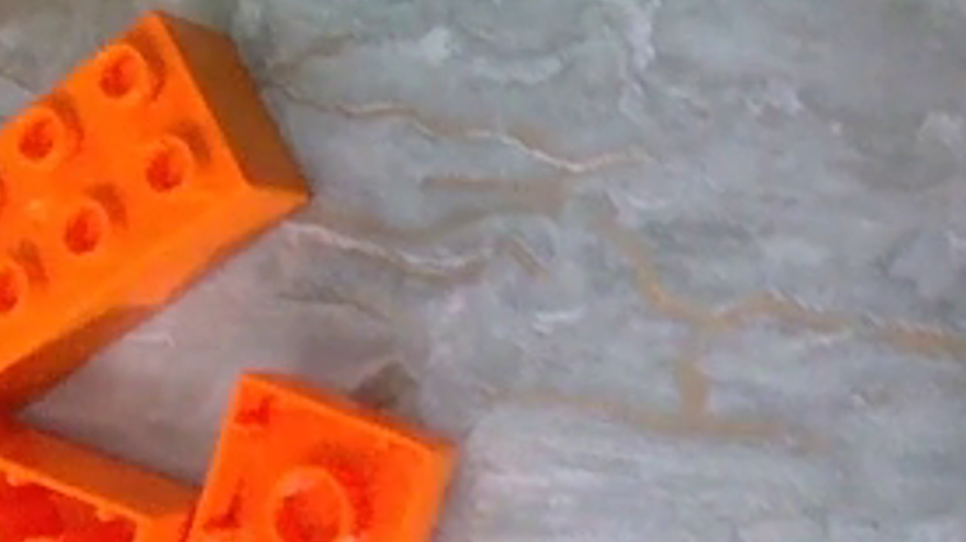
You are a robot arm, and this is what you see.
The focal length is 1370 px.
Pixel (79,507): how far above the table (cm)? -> 1.7
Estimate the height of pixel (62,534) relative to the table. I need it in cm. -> 1.8
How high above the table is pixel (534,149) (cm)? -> 0.0
